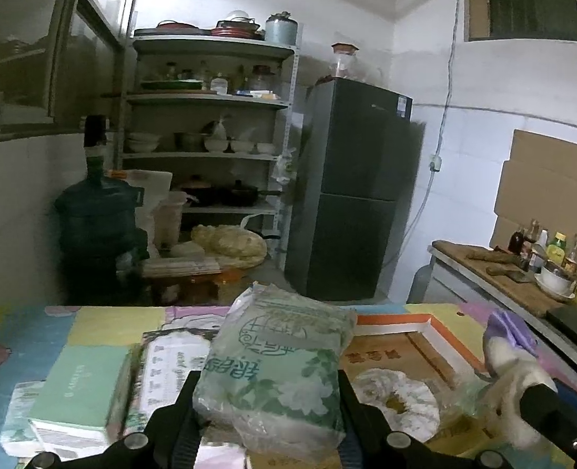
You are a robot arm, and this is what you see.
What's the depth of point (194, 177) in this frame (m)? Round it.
2.1
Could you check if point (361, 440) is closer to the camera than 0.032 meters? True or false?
False.
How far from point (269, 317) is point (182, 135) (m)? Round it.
2.0
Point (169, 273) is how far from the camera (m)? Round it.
1.0
